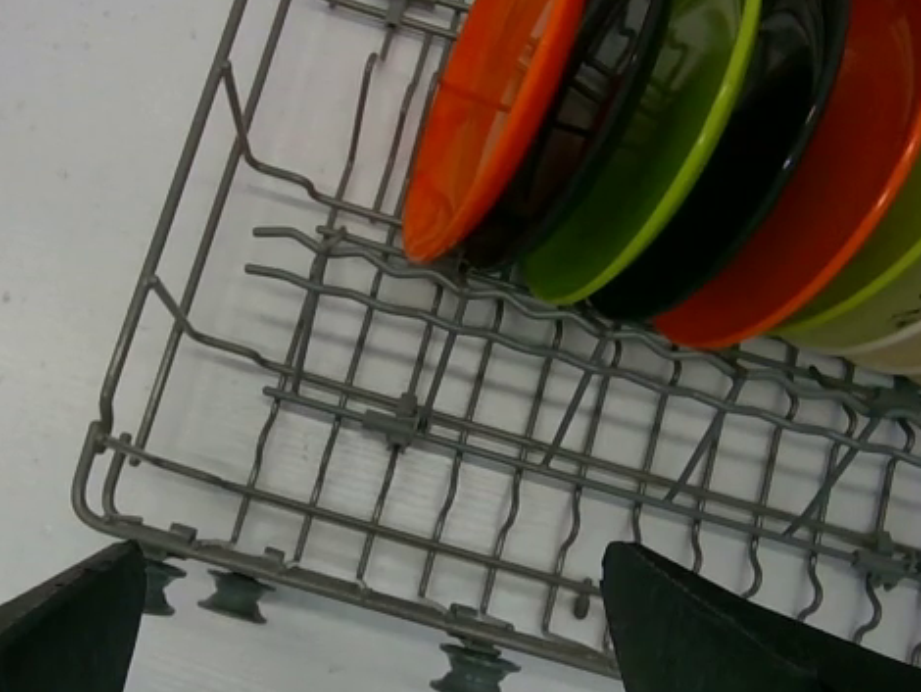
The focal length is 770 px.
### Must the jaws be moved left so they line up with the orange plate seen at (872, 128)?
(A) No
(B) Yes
(A) No

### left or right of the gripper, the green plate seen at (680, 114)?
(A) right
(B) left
(A) right

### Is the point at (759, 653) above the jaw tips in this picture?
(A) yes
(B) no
(B) no

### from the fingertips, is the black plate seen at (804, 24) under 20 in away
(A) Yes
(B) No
(A) Yes

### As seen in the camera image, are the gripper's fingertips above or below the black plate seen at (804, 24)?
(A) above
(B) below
(B) below

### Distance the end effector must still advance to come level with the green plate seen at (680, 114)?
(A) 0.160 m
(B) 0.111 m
(A) 0.160 m

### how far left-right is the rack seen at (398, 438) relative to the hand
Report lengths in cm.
1.2 cm right

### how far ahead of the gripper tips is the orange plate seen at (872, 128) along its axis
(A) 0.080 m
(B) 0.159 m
(B) 0.159 m

